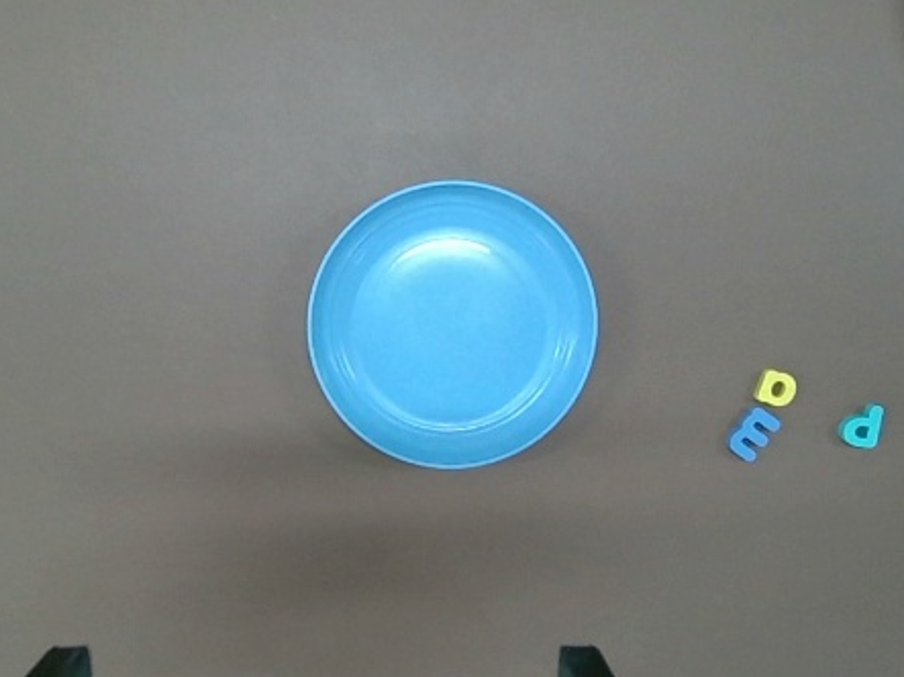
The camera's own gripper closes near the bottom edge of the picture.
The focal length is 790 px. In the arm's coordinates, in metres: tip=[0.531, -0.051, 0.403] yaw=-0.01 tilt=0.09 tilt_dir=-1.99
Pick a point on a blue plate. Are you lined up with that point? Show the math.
Blue plate: pixel (449, 306)
Spot straight below the gripper: (383, 359)
Gap right in the image ≈ 0.047 m
Gap up in the image ≈ 0.036 m
Image right, in the arm's axes = (cos(yaw), sin(yaw)) = (cos(-0.01), sin(-0.01)) = (1.000, -0.010)
Image up, in the arm's axes = (-sin(yaw), cos(yaw)) = (0.010, 1.000)
Move = gap right · image right + gap up · image up = 0.047 · (1.000, -0.010) + 0.036 · (0.010, 1.000) = (0.047, 0.036) m
Target = tip + move = (0.531, -0.051) + (0.047, 0.036) = (0.578, -0.015) m
Length of the move = √(0.047² + 0.036²) = 0.059 m
Lined up (within 0.02 m)? 0.059 ≥ 0.02, so no
